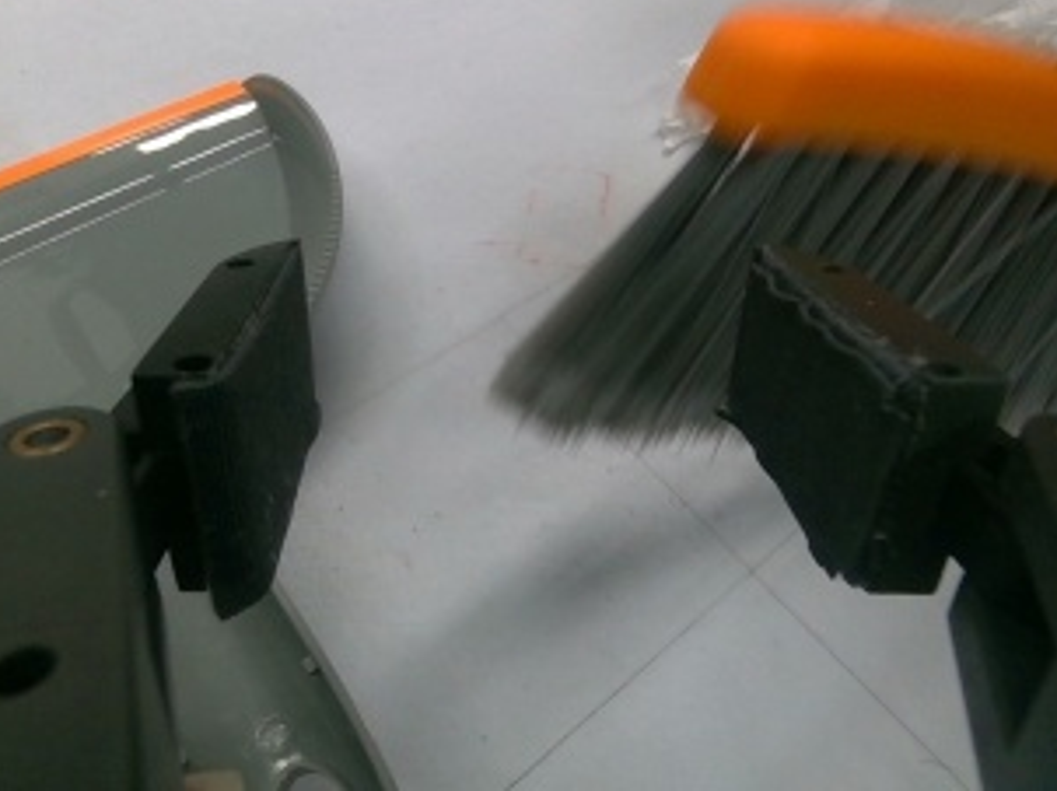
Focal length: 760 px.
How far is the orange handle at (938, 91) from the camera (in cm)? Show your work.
Real span ≈ 1.7 cm
Edges: (930, 151), (948, 30)
Span in pixels = √((948 - 930)² + (151 - 30)²) = 122 px
Distance from the camera = focal length · real span / span in pixels = 760 · 1.7 / 122 = 10.6 cm
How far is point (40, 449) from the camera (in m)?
0.073
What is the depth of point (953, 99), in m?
0.112
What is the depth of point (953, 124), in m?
0.114
